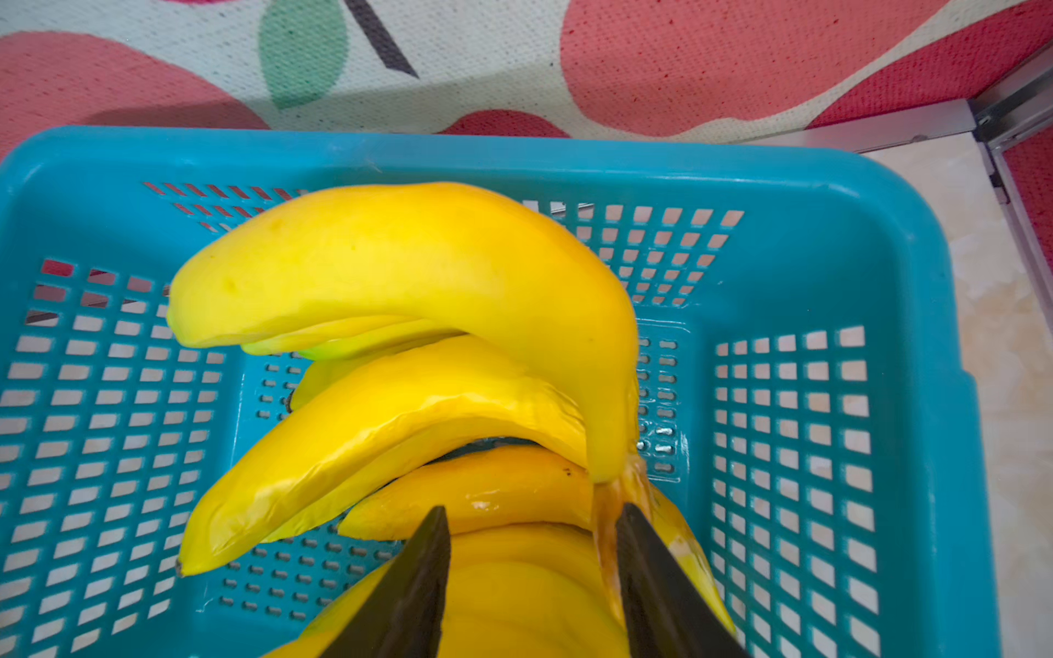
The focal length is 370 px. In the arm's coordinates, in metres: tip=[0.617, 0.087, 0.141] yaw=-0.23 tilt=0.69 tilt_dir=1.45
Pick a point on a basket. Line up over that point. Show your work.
Basket: pixel (511, 154)
Where the gripper would land: (534, 513)
Gap right in the picture ≈ -0.008 m
Gap up in the picture ≈ 0.107 m
Picture right, in the arm's axes = (cos(yaw), sin(yaw)) = (cos(-0.23), sin(-0.23)) = (0.974, -0.228)
Picture up, in the arm's axes = (-sin(yaw), cos(yaw)) = (0.228, 0.974)
Move = gap right · picture right + gap up · picture up = -0.008 · (0.974, -0.228) + 0.107 · (0.228, 0.974) = (0.017, 0.106) m
Target = tip + move = (0.617, 0.087) + (0.017, 0.106) = (0.634, 0.193) m
Length of the move = √(0.017² + 0.106²) = 0.107 m
Lined up already (within 0.02 m)? 0.107 ≥ 0.02, so no
